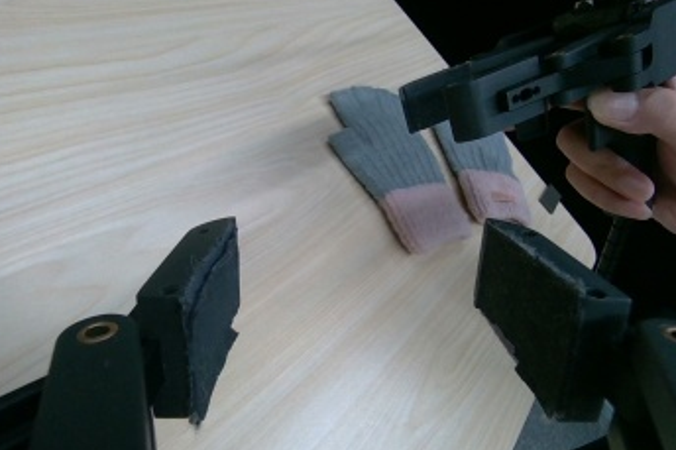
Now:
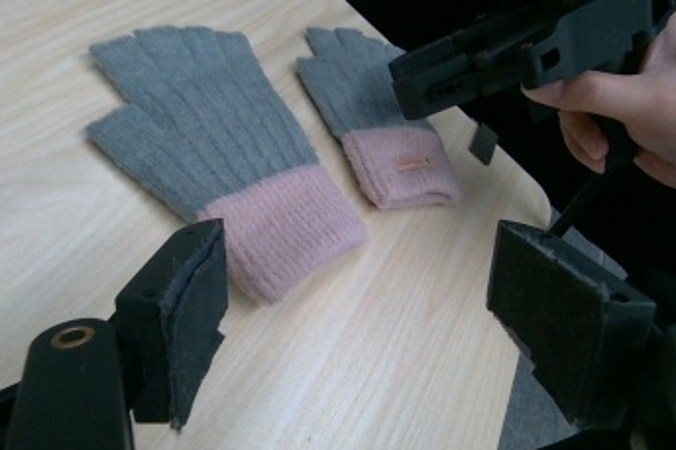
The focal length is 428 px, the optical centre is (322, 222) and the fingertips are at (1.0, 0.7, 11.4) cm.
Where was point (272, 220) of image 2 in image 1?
[423, 208]
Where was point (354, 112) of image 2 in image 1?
[468, 158]
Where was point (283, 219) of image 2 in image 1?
[429, 209]
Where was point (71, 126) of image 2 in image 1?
[319, 134]
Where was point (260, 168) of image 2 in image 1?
[415, 178]
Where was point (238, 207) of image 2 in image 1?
[405, 196]
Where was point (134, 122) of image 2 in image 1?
[351, 138]
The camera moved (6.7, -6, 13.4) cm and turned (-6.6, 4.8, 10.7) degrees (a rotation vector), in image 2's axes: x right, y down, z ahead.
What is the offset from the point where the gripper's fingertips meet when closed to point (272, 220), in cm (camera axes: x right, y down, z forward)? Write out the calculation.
Same point in image 1: (423, 208)
Lens distortion: small
With the camera's turn undone = (423, 208) rotated by (6.6, -4.8, -10.7) degrees = (378, 144)
Shift in x = 378 - 272 = 106 px
Pixels from centre = 378 - 322 = 56 px
Depth = (focal length * move right - pixels from centre * move ahead) / shift = (428 * 6.7 - 56 * 13.4) / 106 = (2867.6 - 750.4) / 106 = 2117.2 / 106 = 20.0 cm
Right of the camera = (x - centre x) * depth / focal length = (272 - 322) * 20.0 / 428 = -2.3 cm
Down from the camera = (y - centre y) * depth / focal length = (220 - 222) * 20.0 / 428 = -0.1 cm
Offset = (right, down, depth) - fingertips = (-2.3, -0.1, 20.0) - (1.0, 0.7, 11.4) = (-3.3, -0.8, 8.6) cm
Between the fingers? no
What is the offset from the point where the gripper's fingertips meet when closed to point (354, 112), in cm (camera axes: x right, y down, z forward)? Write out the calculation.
Same point in image 1: (468, 158)
Lens distortion: small
With the camera's turn undone = (468, 158) rotated by (6.6, -4.8, -10.7) degrees = (414, 86)
Shift in x = 414 - 354 = 60 px
Pixels from centre = 414 - 322 = 92 px
Depth = (focal length * move right - pixels from centre * move ahead) / shift = (428 * 6.7 - 92 * 13.4) / 60 = (2867.6 - 1232.8) / 60 = 1634.8 / 60 = 27.2 cm
Right of the camera = (x - centre x) * depth / focal length = (354 - 322) * 27.2 / 428 = 2.0 cm
Down from the camera = (y - centre y) * depth / focal length = (112 - 222) * 27.2 / 428 = -7.0 cm
Offset = (right, down, depth) - fingertips = (2.0, -7.0, 27.2) - (1.0, 0.7, 11.4) = (1.0, -7.7, 15.8) cm
Between the fingers? no
